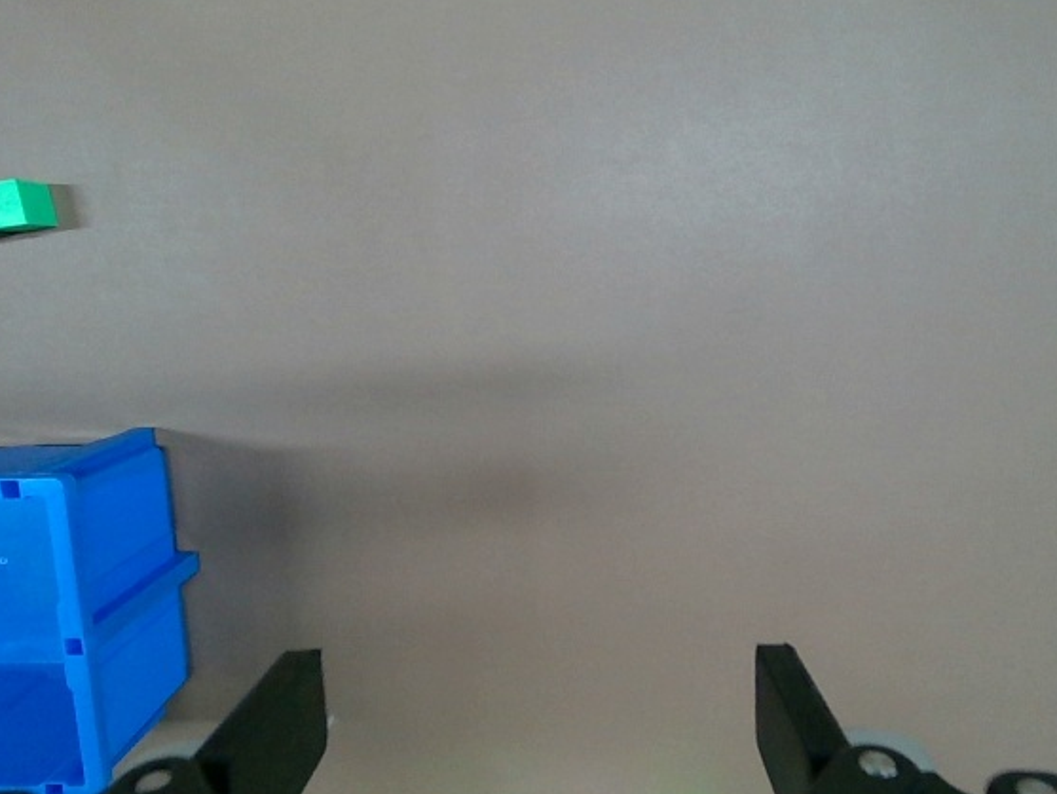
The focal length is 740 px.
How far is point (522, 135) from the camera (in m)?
0.581
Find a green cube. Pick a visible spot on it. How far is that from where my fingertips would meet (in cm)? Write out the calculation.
Where the fingertips would meet: pixel (540, 660), depth ≈ 16.4 cm
Green cube: pixel (8, 204), depth ≈ 56.5 cm
Ahead = object depth − fingertip depth = 56.5 − 16.4 = 40.1 cm
Right of the fingertips ≈ -44.1 cm
Down from the fingertips ≈ -20.6 cm
Distance = √(ahead² + right² + down²) = √(40.1² + (-44.1)² + (-20.6)²) = 63.1 cm
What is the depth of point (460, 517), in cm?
64.7
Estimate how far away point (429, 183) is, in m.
0.592
